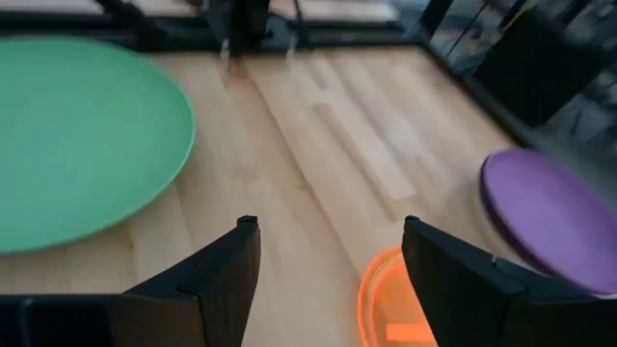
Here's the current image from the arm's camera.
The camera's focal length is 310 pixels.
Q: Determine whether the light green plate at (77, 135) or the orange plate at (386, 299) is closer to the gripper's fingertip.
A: The closer one is the orange plate.
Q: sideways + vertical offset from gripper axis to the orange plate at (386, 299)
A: You'd move 6.6 cm to the right and 16.1 cm down.
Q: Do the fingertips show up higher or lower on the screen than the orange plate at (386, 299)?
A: In the photo, the fingertips appear higher than the orange plate at (386, 299).
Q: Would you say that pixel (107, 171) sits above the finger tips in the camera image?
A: Yes.
